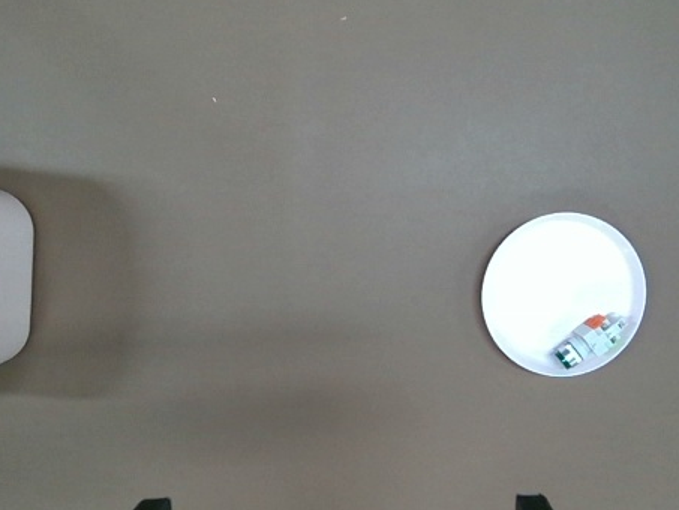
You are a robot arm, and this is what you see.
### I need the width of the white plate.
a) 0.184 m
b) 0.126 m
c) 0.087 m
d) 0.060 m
a

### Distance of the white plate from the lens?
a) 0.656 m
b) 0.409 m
a

